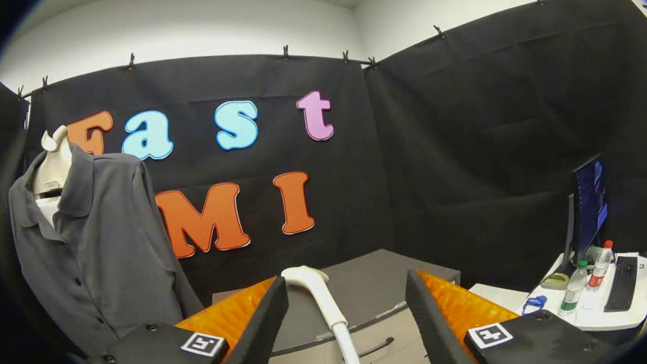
Behind the grey cabinet-like machine near <375, 320>, at a greater camera distance, sits point <405, 234>, by 3.4 ft.
Seen from the camera, of point <421, 59> and point <344, 58> the further one is point <344, 58>.
Point <409, 249> is at a depth of 4.6 ft.
Relative to the camera, point <305, 257> sits at a depth of 4.0 ft.
Looking through the camera, point <215, 46> is about 4.5 ft away.
